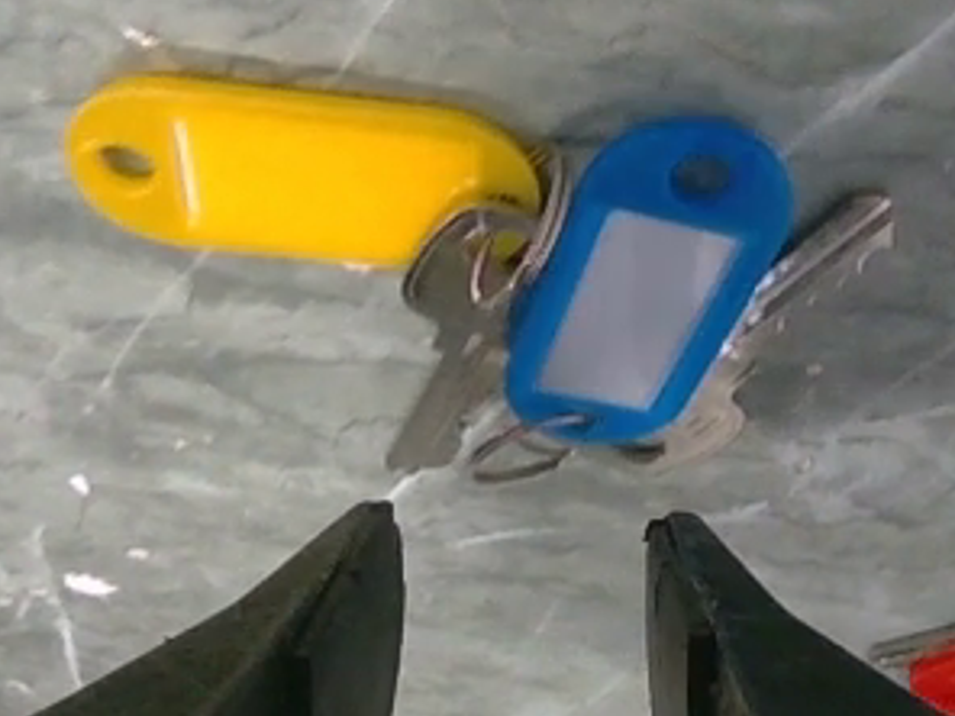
What displacement of the yellow key @ [185, 159], in camera-frame left/right, up/down and forward/back, would make it coincide with the blue tag @ [682, 211]? Right 5.1cm; down 0.6cm; back 0.2cm.
When the yellow key @ [185, 159] is moved to the silver key @ [830, 256], does it go right or left in the photo? Right.
